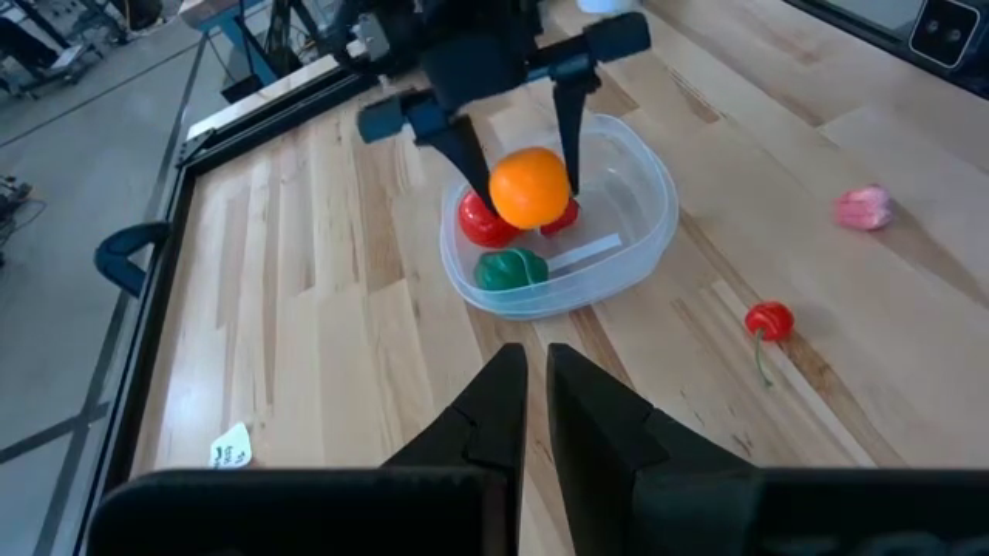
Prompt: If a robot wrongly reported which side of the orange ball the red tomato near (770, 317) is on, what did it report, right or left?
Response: left

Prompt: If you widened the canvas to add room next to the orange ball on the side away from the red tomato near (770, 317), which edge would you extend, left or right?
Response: left

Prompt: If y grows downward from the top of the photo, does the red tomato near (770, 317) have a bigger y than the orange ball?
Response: yes

